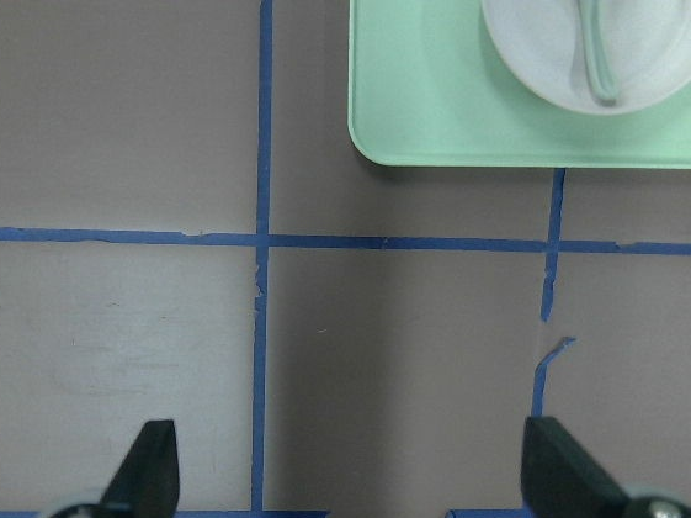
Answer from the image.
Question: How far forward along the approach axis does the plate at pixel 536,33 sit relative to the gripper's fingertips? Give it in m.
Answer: 0.323 meters

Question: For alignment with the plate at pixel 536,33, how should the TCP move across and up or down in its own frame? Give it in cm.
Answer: Right by 15.5 centimeters; up by 17.4 centimeters

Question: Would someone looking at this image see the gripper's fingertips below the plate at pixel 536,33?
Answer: Yes

